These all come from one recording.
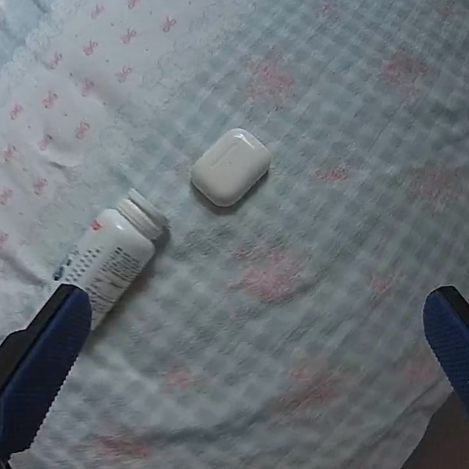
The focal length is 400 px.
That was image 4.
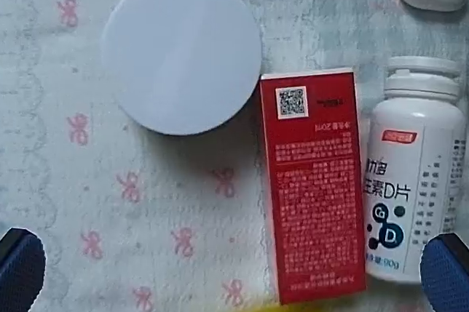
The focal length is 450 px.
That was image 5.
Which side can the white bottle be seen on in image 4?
Left

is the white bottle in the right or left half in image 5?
Right

